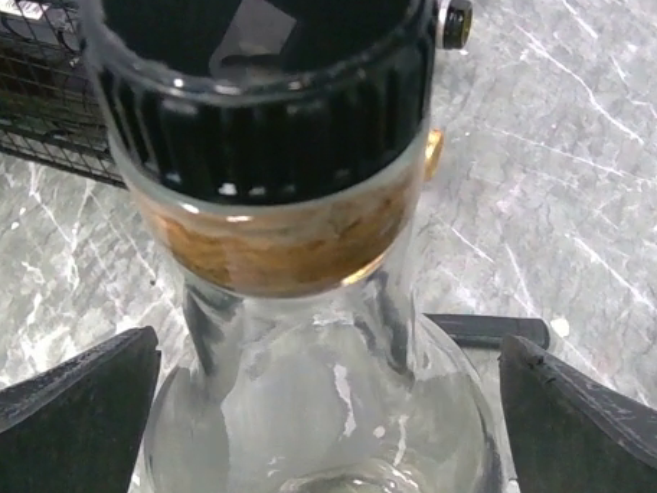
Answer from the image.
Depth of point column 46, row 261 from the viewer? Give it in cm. around 34.6 centimeters
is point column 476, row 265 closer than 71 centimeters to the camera yes
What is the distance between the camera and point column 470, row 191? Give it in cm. around 36.5 centimeters
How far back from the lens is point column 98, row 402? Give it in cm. around 11.5 centimeters
